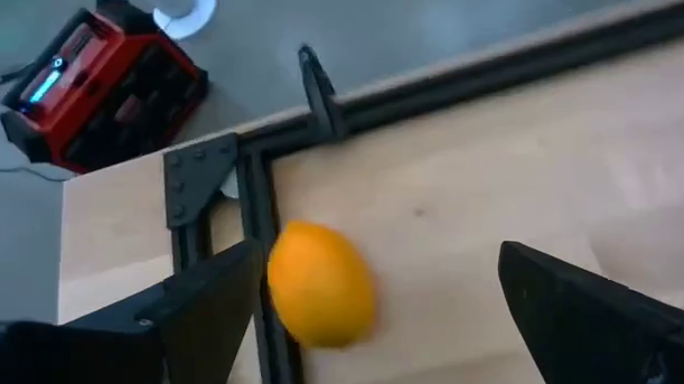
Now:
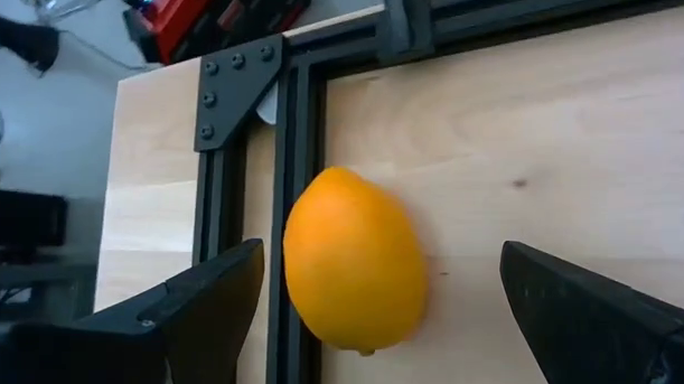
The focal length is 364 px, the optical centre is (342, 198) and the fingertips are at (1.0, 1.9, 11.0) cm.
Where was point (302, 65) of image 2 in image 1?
[254, 152]
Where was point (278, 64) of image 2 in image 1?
[234, 153]
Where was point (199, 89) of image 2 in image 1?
[165, 179]
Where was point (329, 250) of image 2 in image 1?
[309, 272]
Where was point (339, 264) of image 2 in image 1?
[317, 281]
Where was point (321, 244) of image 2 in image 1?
[303, 269]
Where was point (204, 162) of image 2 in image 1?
[176, 237]
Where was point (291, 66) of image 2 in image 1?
[245, 154]
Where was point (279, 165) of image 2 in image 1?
[247, 227]
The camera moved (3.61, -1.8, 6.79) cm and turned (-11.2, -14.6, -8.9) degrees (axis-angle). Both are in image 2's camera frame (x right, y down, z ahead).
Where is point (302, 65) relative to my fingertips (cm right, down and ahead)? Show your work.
Match in image 1: (254, 152)
Lens distortion: small
With the camera's turn undone = (254, 152) rotated by (11.2, 14.6, 8.9) degrees = (360, 73)
Shift in x = 360 − 302 = 58 px
Pixels from centre = 360 − 342 = 18 px
Depth = (focal length × move right − pixels from centre × move ahead) / shift = (364 × 3.61 − 18 × 6.79) / 58 = (1314.04 − 122.22) / 58 = 1191.82 / 58 = 20.5 cm
Right of the camera = (x − centre x) × depth / focal length = (302 − 342) × 20.5 / 364 = -2.3 cm
Down from the camera = (y − centre y) × depth / focal length = (65 − 198) × 20.5 / 364 = -7.5 cm
Offset = (right, down, depth) − fingertips = (-2.3, -7.5, 20.5) − (1.0, 1.9, 11.0) = (-3.3, -9.4, 9.5) cm
Between the fingers? no
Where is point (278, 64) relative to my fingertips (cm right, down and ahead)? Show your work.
Match in image 1: (234, 153)
Lens distortion: small
With the camera's turn undone = (234, 153) rotated by (11.2, 14.6, 8.9) degrees = (341, 72)
Shift in x = 341 − 278 = 63 px
Pixels from centre = 341 − 342 = -1 px
Depth = (focal length × move right − pixels from centre × move ahead) / shift = (364 × 3.61 − (-1) × 6.79) / 63 = (1314.04 − (-6.79)) / 63 = 1320.83 / 63 = 21.0 cm
Right of the camera = (x − centre x) × depth / focal length = (278 − 342) × 21.0 / 364 = -3.7 cm
Down from the camera = (y − centre y) × depth / focal length = (64 − 198) × 21.0 / 364 = -7.7 cm
Offset = (right, down, depth) − fingertips = (-3.7, -7.7, 21.0) − (1.0, 1.9, 11.0) = (-4.7, -9.6, 10.0) cm
Between the fingers? no
